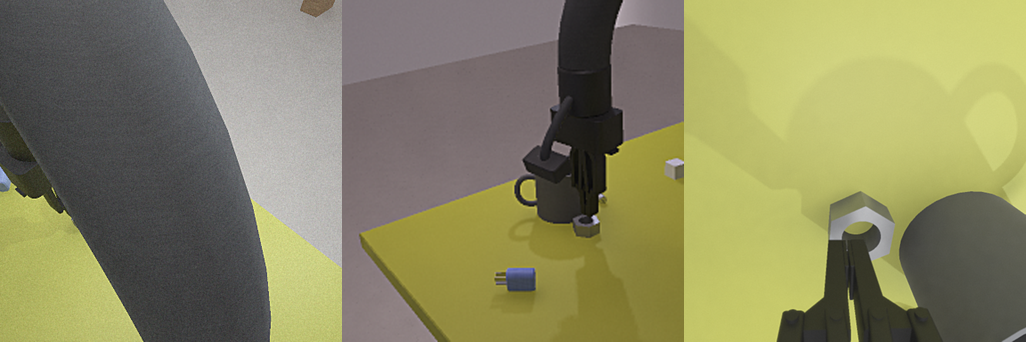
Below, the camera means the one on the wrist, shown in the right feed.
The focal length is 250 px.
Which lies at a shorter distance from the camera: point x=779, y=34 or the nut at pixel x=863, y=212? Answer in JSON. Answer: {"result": "point x=779, y=34"}
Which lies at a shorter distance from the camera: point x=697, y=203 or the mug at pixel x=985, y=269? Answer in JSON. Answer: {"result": "mug at pixel x=985, y=269"}
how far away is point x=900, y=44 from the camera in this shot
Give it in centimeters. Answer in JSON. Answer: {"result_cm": 13.6}
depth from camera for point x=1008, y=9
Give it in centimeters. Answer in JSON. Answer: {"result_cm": 13.7}
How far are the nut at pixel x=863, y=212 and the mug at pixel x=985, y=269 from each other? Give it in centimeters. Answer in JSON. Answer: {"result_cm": 6.5}
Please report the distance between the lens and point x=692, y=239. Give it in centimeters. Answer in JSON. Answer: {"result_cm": 16.3}
